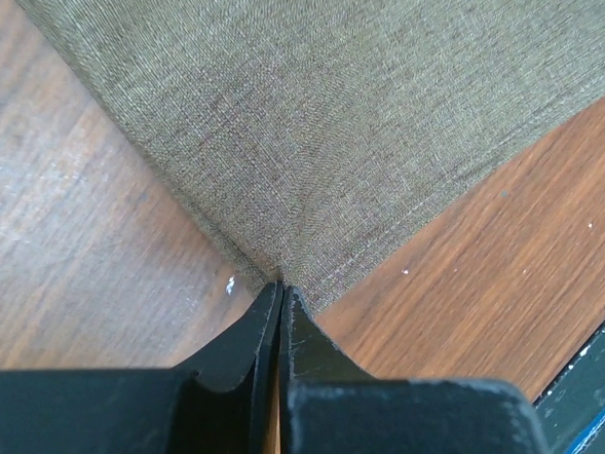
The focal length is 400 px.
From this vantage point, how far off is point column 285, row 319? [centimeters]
Maybe 10.6 centimeters.

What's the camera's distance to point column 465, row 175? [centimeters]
That's 18.6 centimeters.

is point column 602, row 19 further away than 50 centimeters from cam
No

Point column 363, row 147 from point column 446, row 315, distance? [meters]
My estimate is 0.112 meters.

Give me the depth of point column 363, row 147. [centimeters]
Roughly 17.0 centimeters from the viewpoint.

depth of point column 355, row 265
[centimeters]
Around 18.5 centimeters.

